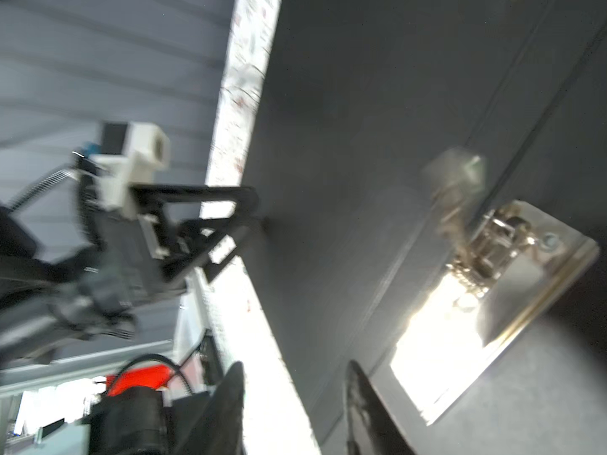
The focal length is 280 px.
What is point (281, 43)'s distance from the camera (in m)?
0.259

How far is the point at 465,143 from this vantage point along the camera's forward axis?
0.397 feet

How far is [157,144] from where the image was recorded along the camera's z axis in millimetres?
237

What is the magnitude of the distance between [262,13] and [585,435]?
369 millimetres

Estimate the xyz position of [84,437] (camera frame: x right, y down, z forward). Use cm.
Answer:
(-22.7, 20.4, 29.5)

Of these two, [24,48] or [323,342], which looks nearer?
[323,342]

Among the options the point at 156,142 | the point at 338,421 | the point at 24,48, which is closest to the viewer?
the point at 338,421

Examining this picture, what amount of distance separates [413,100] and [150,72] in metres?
0.418

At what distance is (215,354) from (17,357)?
25.0 centimetres

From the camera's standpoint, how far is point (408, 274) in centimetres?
14.6

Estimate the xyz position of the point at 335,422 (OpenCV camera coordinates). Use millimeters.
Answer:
(21, 121, 194)

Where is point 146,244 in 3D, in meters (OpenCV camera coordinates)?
(-0.093, 0.009, 0.165)

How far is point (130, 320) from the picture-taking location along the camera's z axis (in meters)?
0.228

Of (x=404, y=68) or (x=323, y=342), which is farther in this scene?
(x=323, y=342)

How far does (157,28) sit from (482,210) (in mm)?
464

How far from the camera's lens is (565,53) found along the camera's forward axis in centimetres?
9.6

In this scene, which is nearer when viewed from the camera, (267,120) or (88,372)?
(267,120)

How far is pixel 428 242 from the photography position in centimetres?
13.6

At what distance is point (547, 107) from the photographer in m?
0.100

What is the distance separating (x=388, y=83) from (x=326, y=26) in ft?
0.275

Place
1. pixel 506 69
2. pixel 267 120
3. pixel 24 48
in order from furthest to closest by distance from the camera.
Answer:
pixel 24 48, pixel 267 120, pixel 506 69

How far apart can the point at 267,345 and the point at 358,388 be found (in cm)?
22.0

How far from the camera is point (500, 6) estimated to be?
111mm
